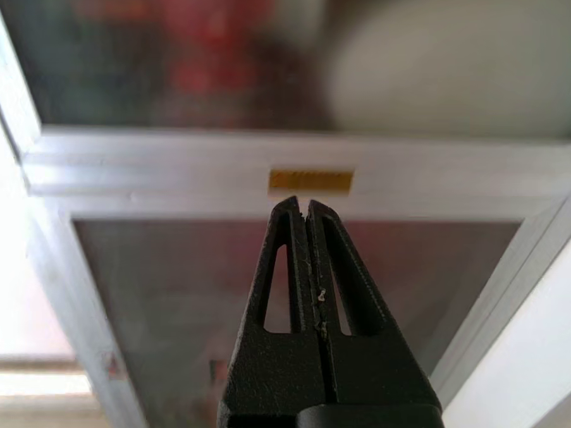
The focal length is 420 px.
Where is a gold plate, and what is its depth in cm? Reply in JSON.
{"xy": [311, 181], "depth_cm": 46.1}
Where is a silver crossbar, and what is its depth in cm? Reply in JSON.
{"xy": [179, 166], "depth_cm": 44.6}
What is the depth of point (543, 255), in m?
0.553
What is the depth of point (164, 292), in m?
0.582
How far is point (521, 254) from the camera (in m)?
0.550
